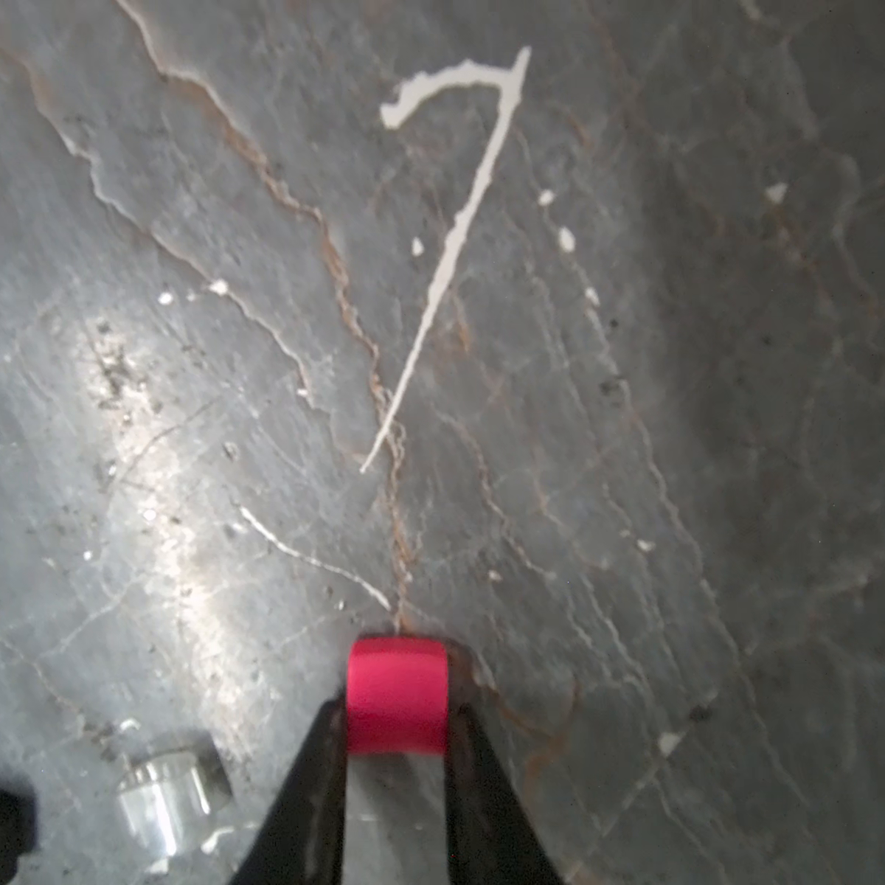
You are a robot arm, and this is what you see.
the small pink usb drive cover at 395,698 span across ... 0.7in
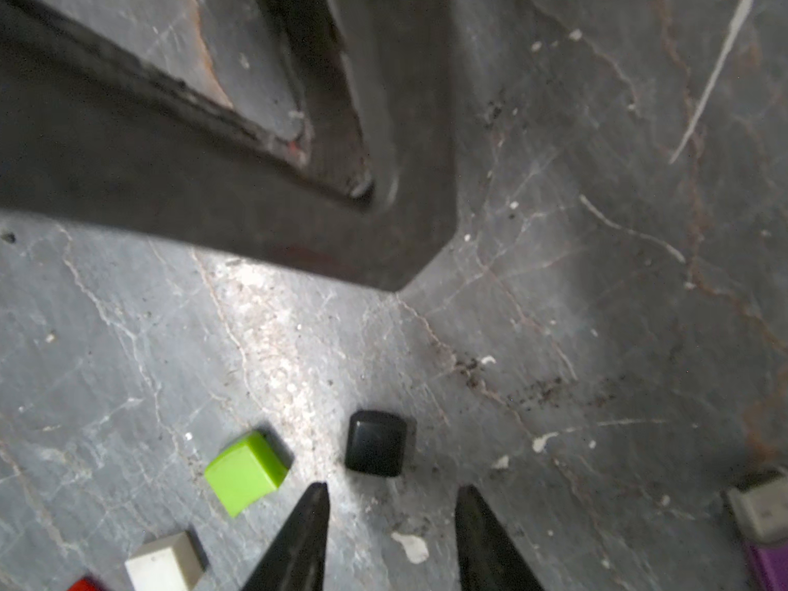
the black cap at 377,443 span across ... 0.7in
